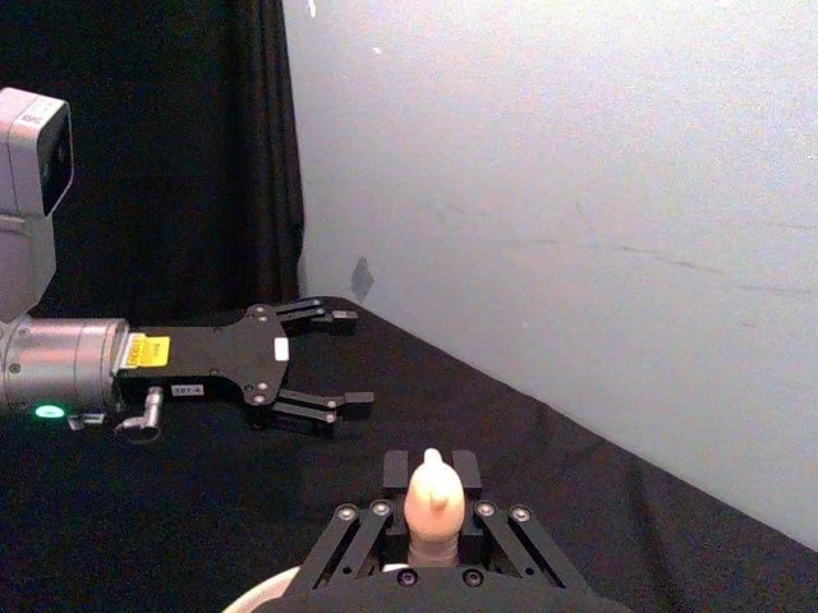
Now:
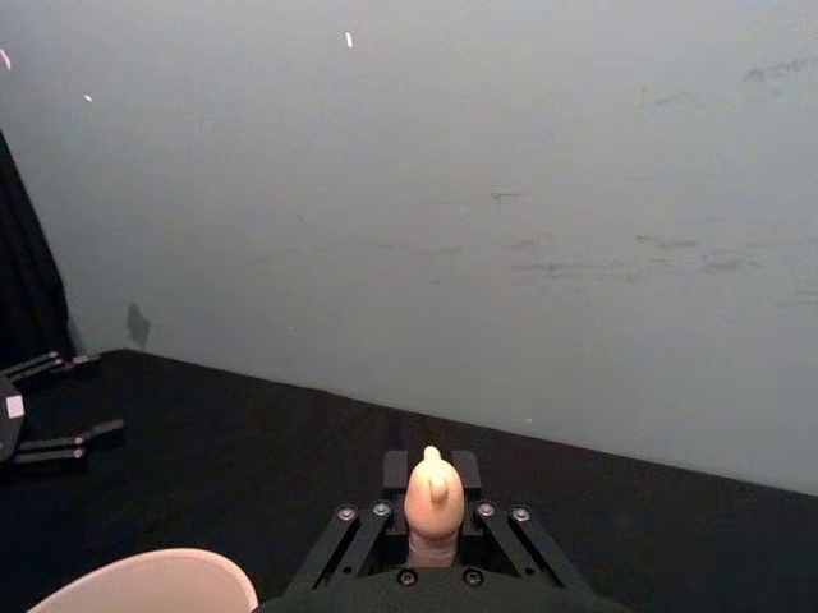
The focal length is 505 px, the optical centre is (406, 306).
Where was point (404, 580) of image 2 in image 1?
on the gripper
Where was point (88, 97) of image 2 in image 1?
[376, 49]
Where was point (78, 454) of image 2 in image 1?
[330, 419]
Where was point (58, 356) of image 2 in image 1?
[320, 305]
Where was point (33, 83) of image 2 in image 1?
[329, 32]
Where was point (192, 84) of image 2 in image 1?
[490, 42]
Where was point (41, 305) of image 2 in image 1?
[283, 240]
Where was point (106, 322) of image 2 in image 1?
[333, 268]
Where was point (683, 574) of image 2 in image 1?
out of view
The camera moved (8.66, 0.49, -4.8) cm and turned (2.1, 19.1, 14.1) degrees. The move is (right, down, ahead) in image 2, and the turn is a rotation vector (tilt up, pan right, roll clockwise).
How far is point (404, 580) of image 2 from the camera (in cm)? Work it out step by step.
In image 1: it moves with the camera, so can't triangulate
Estimated depth ≈ 9.8 cm
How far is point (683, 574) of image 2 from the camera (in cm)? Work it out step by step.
In image 1: out of view, so can't triangulate
Estimated depth ≈ 31.0 cm
